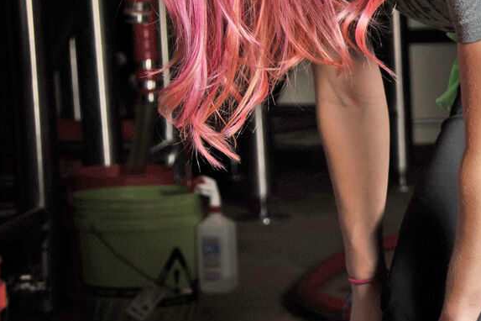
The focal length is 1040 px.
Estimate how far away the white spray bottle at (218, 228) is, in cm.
343.2
